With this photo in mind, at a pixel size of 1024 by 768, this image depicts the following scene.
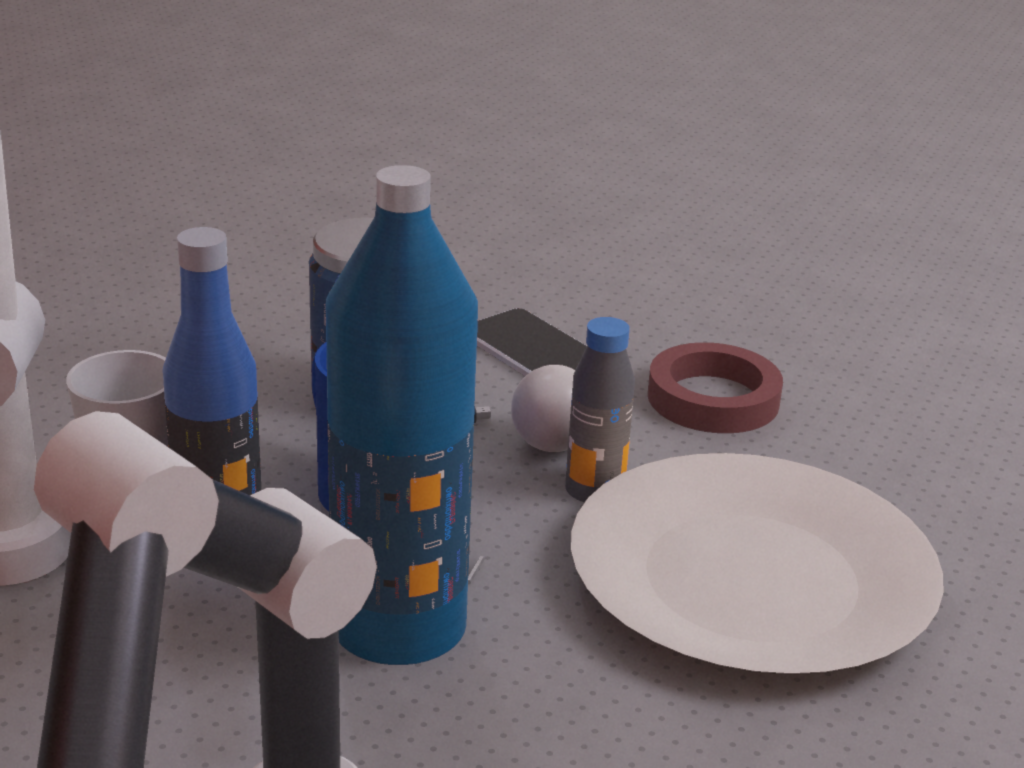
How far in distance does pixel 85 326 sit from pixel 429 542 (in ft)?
1.776

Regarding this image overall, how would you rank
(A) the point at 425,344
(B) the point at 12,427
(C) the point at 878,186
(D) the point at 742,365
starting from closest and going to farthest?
(A) the point at 425,344 < (B) the point at 12,427 < (D) the point at 742,365 < (C) the point at 878,186

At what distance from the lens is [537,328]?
1366 mm

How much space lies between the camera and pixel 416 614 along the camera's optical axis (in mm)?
962

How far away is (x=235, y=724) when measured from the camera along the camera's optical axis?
0.926 meters

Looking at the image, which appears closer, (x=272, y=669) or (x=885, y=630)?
(x=272, y=669)

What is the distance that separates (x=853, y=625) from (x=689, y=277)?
53.6 centimetres

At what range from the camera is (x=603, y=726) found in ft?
3.080

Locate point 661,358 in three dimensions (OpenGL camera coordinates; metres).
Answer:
(0.124, 0.021, -1.295)

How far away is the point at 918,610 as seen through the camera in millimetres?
1020

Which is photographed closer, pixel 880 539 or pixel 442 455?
pixel 442 455

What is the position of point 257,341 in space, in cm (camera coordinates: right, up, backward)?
(-21.9, 3.6, -134.1)

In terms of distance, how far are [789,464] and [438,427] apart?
1.190 ft

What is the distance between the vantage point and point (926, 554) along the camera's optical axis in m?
1.071

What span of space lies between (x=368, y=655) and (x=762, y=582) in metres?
0.277

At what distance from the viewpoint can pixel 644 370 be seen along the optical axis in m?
1.326

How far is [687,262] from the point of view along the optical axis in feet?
4.981
